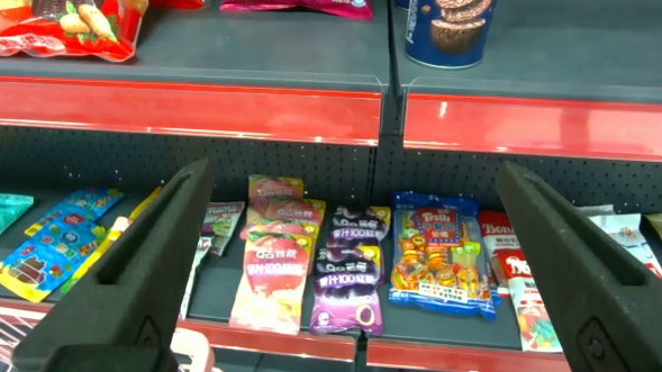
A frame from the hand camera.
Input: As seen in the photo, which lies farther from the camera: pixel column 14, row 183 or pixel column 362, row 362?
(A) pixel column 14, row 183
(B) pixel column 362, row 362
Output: A
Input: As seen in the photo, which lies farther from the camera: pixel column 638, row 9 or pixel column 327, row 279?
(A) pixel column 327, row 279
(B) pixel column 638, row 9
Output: A
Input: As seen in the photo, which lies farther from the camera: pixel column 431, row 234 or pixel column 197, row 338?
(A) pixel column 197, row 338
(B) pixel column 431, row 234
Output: B
